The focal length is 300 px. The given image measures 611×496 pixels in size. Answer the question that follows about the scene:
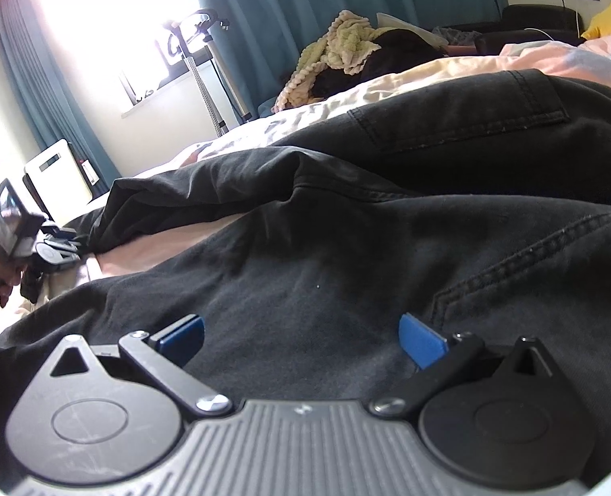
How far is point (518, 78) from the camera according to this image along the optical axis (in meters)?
0.149

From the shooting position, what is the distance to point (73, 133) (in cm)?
136.5

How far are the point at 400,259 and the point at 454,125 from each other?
0.345ft

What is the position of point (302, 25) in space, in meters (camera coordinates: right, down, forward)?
(-0.010, -1.094, 1.187)

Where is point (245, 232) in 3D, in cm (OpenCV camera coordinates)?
(-4.7, -1.2, 23.4)

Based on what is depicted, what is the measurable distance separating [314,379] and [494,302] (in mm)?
101

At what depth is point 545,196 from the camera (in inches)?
5.98

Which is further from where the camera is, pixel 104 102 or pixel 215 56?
pixel 104 102

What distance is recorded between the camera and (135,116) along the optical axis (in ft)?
4.844

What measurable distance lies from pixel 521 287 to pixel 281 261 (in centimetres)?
15.1

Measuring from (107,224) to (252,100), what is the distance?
1241mm

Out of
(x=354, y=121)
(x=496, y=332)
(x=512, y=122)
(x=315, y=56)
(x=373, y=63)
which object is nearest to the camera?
(x=496, y=332)

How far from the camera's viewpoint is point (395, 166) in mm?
211

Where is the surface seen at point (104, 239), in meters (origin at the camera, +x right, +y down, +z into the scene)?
(-0.271, -0.011, 0.343)

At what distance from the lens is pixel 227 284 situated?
0.210 m

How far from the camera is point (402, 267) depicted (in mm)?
169

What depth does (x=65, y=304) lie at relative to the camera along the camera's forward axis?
23.5cm

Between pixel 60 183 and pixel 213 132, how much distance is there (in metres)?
0.888

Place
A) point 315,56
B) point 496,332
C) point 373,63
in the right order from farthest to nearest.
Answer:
point 315,56 > point 373,63 > point 496,332

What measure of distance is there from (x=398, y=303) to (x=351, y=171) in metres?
0.101

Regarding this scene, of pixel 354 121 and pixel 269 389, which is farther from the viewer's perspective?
pixel 354 121

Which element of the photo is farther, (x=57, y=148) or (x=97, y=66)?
(x=97, y=66)

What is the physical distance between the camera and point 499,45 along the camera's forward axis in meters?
0.671
